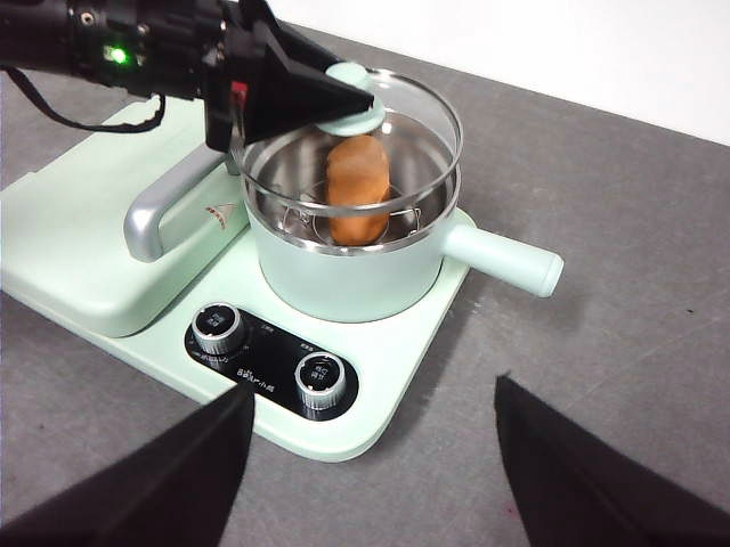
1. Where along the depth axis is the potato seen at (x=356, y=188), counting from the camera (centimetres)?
36.2 cm
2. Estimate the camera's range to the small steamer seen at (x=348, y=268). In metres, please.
0.335 m
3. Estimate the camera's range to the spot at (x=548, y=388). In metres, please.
0.421 m
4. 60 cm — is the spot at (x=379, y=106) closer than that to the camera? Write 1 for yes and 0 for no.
1
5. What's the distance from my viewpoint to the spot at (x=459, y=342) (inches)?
17.5 in
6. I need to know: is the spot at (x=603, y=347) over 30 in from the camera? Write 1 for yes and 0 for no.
0
